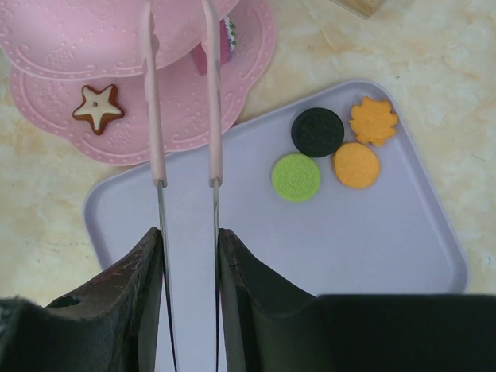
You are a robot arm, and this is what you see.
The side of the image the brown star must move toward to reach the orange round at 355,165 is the right.
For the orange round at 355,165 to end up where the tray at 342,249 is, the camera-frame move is 0.4 inches to the left, 3.0 inches down and 0.1 inches forward.
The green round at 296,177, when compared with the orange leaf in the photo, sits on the left.
